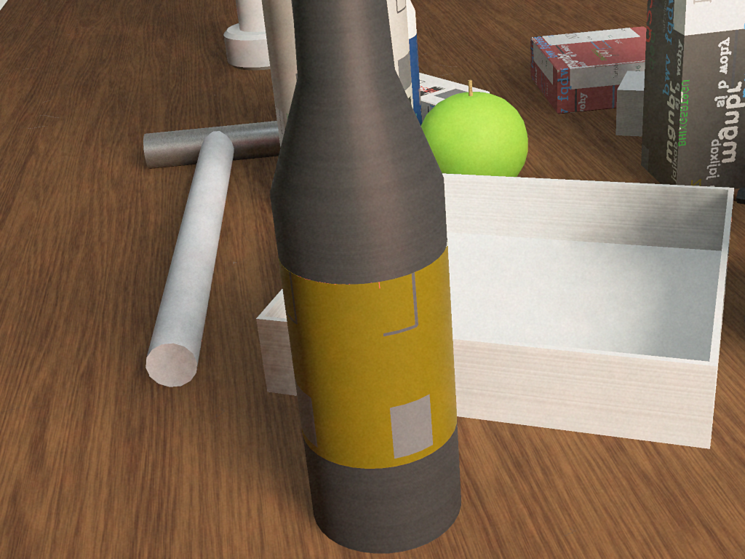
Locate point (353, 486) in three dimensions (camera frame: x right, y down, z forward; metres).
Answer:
(-0.007, 0.076, 0.377)

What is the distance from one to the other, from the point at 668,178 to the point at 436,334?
1.183 ft

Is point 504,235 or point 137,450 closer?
point 137,450

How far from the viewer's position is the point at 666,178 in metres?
0.671

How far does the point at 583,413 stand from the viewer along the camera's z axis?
1.450 ft

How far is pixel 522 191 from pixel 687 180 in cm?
12.2

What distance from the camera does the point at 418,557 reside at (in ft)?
1.265

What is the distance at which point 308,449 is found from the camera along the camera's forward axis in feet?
1.273

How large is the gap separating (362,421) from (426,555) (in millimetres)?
64

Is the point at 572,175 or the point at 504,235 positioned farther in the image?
the point at 572,175

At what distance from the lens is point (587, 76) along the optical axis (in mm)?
815

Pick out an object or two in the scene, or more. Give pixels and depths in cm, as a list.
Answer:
- tray [579, 296]: 54.9 cm
- box [586, 66]: 81.2 cm

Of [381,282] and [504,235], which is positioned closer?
[381,282]

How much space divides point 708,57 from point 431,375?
1.170 ft

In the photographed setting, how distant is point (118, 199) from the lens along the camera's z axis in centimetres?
73.9

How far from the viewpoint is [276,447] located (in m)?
0.455

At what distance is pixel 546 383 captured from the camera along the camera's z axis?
0.442 metres

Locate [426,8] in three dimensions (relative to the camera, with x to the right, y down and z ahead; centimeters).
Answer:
(6.4, -31.8, 120.8)
